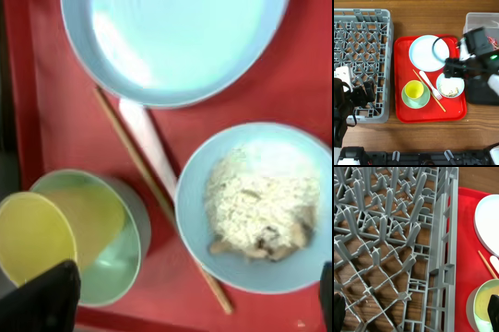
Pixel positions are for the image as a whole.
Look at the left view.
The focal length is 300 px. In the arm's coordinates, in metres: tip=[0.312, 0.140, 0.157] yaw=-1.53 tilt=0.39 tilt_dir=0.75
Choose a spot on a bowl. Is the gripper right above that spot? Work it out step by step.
Bowl: pixel (266, 207)
Where the gripper would land: (248, 183)
Gap right in the picture ≈ 0.015 m
Gap up in the picture ≈ -0.019 m
Picture right, in the arm's axes = (cos(yaw), sin(yaw)) = (cos(-1.53), sin(-1.53)) = (0.041, -0.999)
Picture up, in the arm's axes = (-sin(yaw), cos(yaw)) = (0.999, 0.041)
Move = gap right * picture right + gap up * picture up = 0.015 * (0.041, -0.999) + (-0.019) * (0.999, 0.041) = (-0.018, -0.016) m
Goal = tip + move = (0.312, 0.140) + (-0.018, -0.016) = (0.294, 0.124) m
Distance to move = sqrt((-0.018)^2 + (-0.016)^2) = 0.024 m
Lined up (within 0.02 m)? 0.024 >= 0.02, so no
